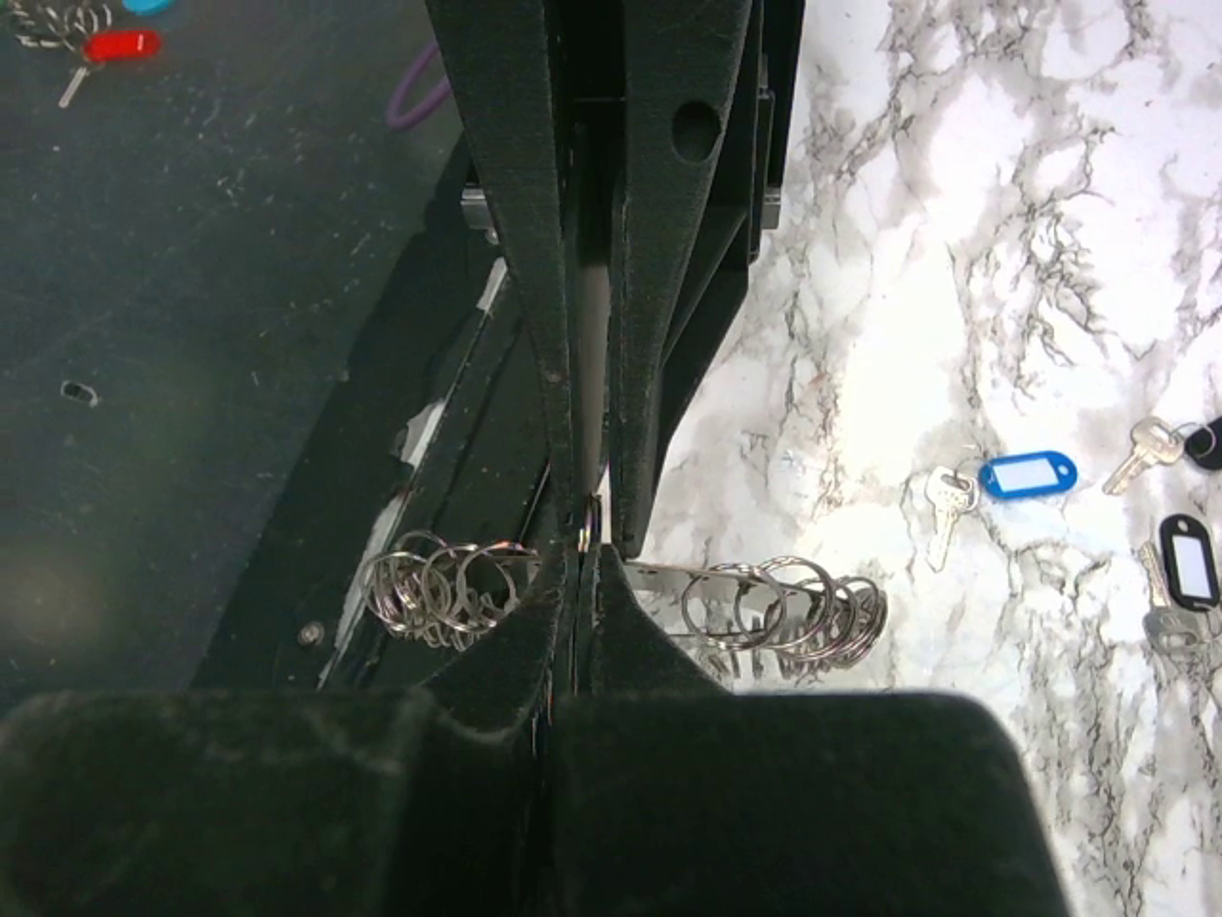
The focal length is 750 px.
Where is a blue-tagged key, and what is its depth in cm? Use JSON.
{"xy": [1037, 472], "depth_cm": 37.3}
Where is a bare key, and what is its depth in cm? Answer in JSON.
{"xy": [1156, 444], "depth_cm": 37.9}
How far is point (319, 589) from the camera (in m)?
0.365
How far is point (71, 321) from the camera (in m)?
0.423
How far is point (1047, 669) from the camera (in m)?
0.343
